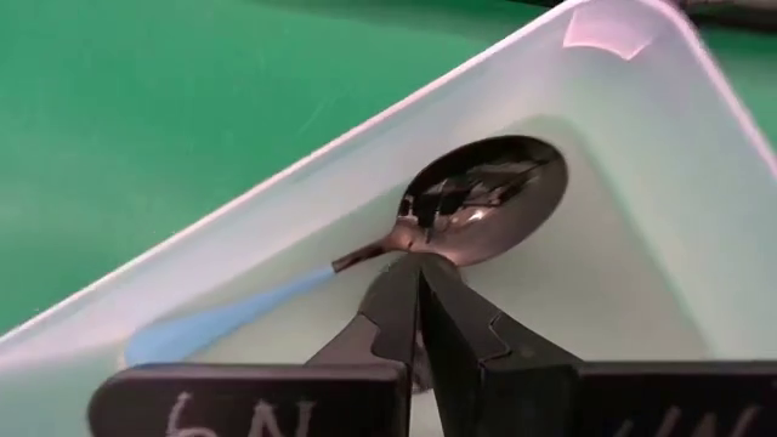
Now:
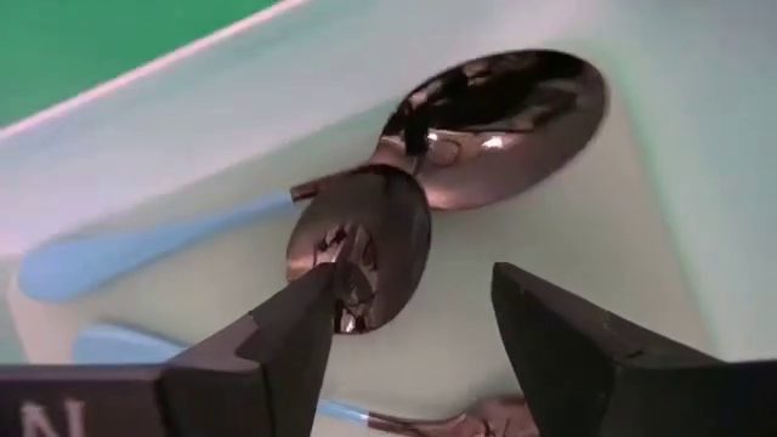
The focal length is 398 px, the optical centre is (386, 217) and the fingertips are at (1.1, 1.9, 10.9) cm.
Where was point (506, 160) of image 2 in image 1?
[490, 226]
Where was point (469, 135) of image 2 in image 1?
[459, 209]
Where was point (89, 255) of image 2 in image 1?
[181, 331]
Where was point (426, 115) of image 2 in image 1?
[426, 198]
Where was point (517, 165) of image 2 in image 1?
[501, 228]
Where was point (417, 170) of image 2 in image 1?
[428, 239]
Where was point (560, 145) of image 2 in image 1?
[534, 209]
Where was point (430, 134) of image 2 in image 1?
[432, 211]
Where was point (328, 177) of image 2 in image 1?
[362, 250]
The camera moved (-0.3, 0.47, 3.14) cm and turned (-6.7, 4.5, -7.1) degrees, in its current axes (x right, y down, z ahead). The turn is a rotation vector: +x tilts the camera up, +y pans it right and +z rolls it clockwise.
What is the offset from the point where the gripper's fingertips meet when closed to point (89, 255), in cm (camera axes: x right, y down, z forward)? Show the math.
Same point in image 1: (181, 331)
Lens distortion: small
With the camera's turn undone = (181, 331) rotated by (6.7, -4.5, 7.1) degrees = (135, 258)
Shift in x = 135 - 89 = 46 px
Pixels from centre = 135 - 386 = -251 px
Depth = (focal length * move right - pixels from centre * move ahead) / shift = (398 * (-0.3) - (-251) * 3.14) / 46 = (-119.4 - (-788.14)) / 46 = 668.74 / 46 = 14.5 cm
Right of the camera ≈ -11.0 cm
Down from the camera ≈ 1.4 cm
From the fingertips = (right, down, depth) - fingertips = (-11.0, 1.4, 14.5) - (1.1, 1.9, 10.9) = (-12.1, -0.5, 3.6) cm
Is that point where the fingertips would close? no
